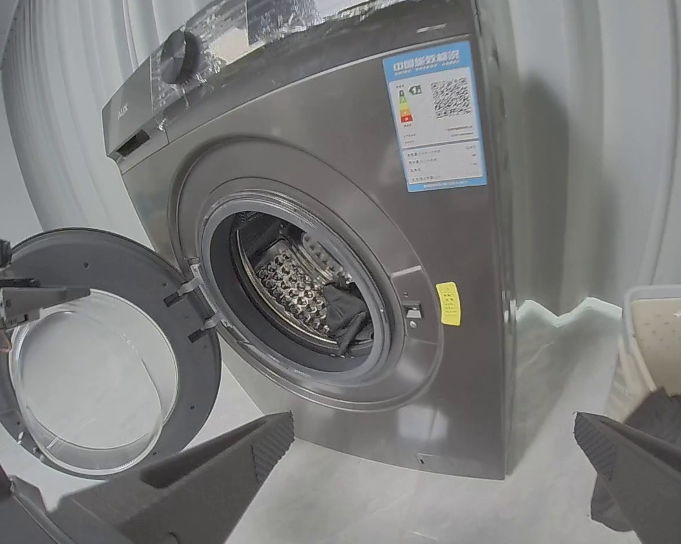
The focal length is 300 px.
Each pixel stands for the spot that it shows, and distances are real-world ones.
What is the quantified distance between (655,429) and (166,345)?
2.377 ft

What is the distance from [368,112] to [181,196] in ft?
1.098

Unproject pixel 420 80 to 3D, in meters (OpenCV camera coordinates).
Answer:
(0.053, -0.144, 0.196)

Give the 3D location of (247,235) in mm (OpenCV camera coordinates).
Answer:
(-206, -79, 678)

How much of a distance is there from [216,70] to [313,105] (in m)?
0.119

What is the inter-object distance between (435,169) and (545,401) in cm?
68.1

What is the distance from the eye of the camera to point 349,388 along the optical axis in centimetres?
50.0

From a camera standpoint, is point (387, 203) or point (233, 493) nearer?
point (233, 493)

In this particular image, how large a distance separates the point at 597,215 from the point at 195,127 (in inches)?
34.76

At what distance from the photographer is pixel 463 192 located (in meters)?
0.227

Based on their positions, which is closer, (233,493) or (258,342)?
(233,493)

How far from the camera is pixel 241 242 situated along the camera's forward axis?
550 mm

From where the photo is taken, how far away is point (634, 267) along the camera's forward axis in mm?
584

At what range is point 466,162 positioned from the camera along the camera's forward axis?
212 millimetres

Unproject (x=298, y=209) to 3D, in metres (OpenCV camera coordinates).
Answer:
(-0.047, -0.067, 0.334)

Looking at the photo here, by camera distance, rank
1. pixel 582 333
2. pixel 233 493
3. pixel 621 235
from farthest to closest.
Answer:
pixel 582 333 > pixel 621 235 > pixel 233 493

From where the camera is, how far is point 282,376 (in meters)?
0.589

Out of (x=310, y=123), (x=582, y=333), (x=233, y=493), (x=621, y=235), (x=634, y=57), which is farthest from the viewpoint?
(x=582, y=333)

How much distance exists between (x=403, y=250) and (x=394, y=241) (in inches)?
0.48

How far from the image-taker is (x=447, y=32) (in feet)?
0.550

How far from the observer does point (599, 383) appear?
0.547 m

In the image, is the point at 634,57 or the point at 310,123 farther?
the point at 634,57

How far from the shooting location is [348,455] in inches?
27.02
